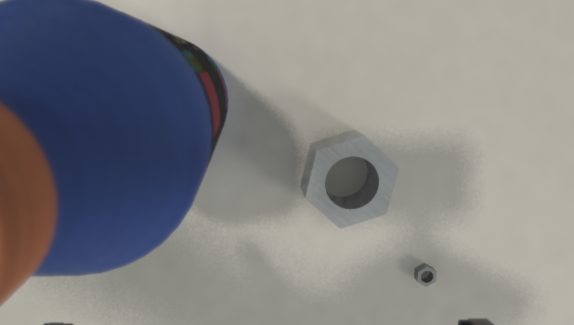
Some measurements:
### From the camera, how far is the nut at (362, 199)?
8.6 inches

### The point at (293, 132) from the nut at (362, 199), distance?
1.8 inches

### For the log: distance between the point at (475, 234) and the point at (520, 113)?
2.5 inches

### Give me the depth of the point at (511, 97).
8.9 inches

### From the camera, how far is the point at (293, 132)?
8.7 inches

